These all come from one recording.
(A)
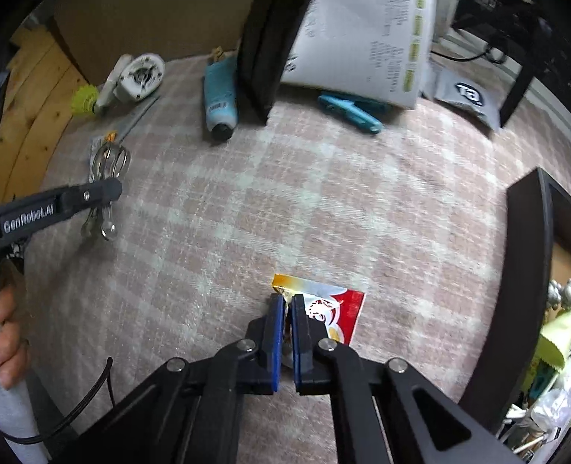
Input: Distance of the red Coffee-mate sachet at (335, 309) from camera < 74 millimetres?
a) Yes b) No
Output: b)
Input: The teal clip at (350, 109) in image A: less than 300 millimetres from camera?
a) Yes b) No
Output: a)
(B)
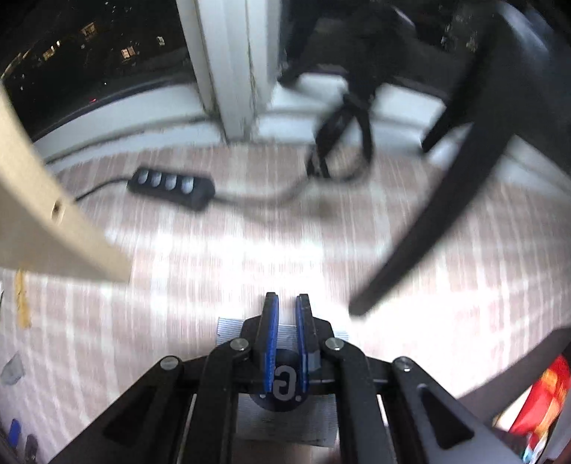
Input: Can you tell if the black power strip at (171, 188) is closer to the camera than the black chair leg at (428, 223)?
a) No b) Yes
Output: a)
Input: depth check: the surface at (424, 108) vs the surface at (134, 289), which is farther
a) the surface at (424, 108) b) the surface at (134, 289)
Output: a)
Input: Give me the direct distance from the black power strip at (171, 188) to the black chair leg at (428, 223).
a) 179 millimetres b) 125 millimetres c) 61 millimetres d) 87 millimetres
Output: a)
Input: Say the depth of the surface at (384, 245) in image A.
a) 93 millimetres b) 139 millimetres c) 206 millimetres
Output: b)
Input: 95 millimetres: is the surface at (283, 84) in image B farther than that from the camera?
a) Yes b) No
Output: a)
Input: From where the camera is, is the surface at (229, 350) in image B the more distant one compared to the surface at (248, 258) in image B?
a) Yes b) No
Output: b)
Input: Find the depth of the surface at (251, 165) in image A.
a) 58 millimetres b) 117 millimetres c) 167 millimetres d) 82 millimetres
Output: c)
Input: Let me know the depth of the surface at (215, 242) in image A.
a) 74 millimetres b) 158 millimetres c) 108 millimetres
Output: b)
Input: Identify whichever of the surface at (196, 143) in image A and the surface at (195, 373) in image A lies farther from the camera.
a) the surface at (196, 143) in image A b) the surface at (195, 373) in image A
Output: a)
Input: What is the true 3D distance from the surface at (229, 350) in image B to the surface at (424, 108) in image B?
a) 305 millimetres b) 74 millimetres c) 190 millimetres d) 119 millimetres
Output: a)
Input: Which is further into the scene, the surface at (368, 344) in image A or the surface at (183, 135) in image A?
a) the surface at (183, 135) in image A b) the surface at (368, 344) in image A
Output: a)
